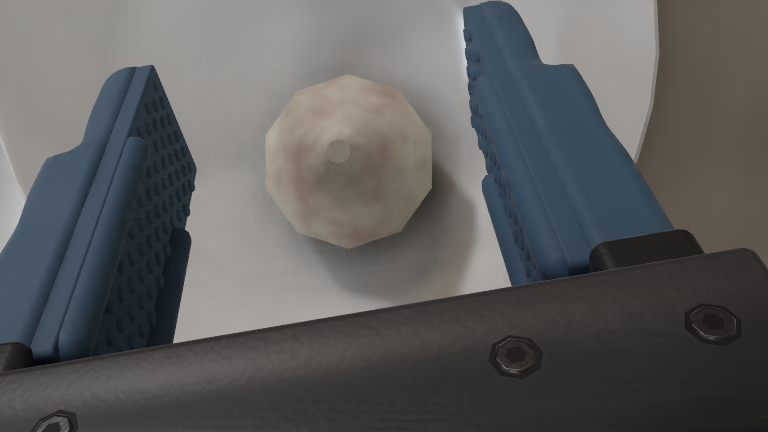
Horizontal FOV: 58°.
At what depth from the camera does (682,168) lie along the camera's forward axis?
24.0 cm

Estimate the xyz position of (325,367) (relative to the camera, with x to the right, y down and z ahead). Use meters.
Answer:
(-0.005, 0.014, 0.065)

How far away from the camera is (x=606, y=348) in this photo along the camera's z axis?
0.062 m

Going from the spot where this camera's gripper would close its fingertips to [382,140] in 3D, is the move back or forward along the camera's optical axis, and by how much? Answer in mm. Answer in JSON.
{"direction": "forward", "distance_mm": 30}

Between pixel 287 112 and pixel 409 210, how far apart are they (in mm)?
44

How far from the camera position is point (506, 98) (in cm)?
11.2

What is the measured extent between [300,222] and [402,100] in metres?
0.045

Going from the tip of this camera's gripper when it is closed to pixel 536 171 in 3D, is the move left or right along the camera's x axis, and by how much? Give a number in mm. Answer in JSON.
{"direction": "right", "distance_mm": 35}

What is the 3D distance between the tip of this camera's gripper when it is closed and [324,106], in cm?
3.6

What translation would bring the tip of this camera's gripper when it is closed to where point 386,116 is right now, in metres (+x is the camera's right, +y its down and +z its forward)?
(0.014, 0.000, 0.036)

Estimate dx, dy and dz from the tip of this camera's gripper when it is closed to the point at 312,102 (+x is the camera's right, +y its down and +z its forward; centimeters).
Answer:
(-0.6, -0.4, 4.0)

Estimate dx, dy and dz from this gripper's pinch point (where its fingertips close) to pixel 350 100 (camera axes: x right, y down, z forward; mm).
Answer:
(5, -4, 36)

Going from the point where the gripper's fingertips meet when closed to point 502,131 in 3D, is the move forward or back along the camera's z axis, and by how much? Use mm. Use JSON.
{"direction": "back", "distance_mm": 44}

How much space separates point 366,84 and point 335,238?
44mm

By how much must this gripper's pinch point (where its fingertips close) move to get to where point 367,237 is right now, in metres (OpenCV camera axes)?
(0.009, 0.033, 0.045)

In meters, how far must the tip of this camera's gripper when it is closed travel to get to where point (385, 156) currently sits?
0.035

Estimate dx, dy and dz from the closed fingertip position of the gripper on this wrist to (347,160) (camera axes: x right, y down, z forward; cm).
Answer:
(0.5, 1.3, 1.9)

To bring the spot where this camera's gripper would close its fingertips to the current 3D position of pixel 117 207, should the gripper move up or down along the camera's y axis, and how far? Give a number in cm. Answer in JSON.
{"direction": "down", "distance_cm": 2.5}

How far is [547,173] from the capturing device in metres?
0.097

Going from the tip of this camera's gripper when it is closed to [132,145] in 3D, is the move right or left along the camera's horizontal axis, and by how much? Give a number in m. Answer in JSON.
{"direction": "left", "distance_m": 0.030}
